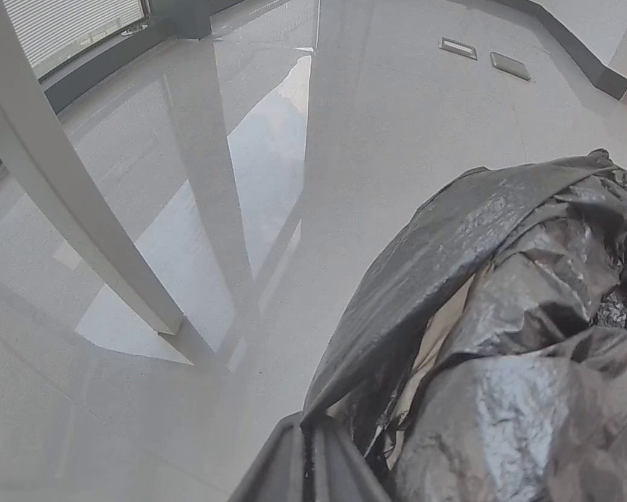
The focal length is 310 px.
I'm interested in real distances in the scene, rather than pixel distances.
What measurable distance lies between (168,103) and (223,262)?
378 mm

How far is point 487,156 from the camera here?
0.474 meters

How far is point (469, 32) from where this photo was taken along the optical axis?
0.904 m

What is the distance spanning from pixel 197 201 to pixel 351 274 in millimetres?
214

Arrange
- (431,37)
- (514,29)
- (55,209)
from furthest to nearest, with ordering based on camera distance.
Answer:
(514,29), (431,37), (55,209)

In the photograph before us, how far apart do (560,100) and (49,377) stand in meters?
1.176

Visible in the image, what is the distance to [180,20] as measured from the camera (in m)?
0.659

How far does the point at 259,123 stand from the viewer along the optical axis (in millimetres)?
480

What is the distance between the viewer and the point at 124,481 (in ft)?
0.661

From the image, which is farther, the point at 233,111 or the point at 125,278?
the point at 233,111

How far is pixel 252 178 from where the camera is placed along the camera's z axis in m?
0.407

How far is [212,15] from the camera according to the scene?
32.55 inches

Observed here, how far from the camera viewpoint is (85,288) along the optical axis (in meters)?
0.302

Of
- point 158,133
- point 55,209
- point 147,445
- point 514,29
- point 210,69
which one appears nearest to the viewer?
point 55,209

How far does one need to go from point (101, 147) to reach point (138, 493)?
49.2 cm

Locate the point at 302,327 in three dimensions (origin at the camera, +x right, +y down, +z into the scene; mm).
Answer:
(-11, 75, 298)

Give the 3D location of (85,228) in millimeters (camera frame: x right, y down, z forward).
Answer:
(-127, -13, 148)

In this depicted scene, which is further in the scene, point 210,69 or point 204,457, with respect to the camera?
point 210,69

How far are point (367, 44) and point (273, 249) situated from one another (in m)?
0.674

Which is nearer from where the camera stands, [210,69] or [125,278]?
[125,278]

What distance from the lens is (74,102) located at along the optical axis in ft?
1.701

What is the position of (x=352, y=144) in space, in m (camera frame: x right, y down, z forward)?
(0.061, -0.163, 0.462)

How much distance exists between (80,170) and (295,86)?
508 millimetres
